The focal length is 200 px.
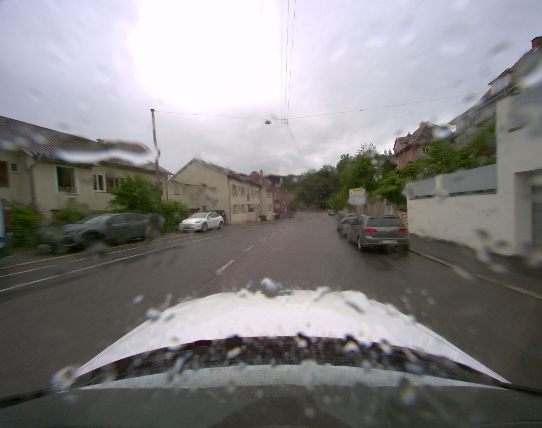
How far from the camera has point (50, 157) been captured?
1208 centimetres

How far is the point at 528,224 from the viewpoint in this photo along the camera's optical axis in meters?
5.95

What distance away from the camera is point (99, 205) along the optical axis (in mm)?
16119

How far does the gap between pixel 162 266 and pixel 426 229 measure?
1186cm

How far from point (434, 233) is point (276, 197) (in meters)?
45.7

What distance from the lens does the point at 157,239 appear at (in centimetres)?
1115

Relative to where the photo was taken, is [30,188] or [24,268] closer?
[24,268]

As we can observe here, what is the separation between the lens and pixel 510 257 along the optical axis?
5611 millimetres

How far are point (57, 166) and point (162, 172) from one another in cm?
907

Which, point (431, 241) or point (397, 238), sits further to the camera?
point (431, 241)

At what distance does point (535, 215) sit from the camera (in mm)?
5805

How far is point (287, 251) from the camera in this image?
26.2ft

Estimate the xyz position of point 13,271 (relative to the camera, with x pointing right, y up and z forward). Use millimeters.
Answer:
(-6975, -1536, 5410)

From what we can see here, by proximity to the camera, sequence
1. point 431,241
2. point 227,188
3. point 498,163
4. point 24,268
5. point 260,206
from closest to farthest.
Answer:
point 24,268 → point 498,163 → point 431,241 → point 227,188 → point 260,206

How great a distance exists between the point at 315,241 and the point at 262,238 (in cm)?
308

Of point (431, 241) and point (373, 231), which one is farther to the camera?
point (431, 241)

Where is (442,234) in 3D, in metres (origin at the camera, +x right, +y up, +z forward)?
(7.52, -0.95, 9.11)

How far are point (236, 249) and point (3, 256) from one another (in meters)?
6.41

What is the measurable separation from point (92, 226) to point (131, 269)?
4279mm

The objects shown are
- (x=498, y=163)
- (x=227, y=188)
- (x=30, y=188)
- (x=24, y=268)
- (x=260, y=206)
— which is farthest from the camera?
(x=260, y=206)

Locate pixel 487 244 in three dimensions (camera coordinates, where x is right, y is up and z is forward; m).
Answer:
(7.17, -1.06, 6.85)

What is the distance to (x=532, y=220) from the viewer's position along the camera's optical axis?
590 centimetres

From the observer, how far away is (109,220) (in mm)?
8862
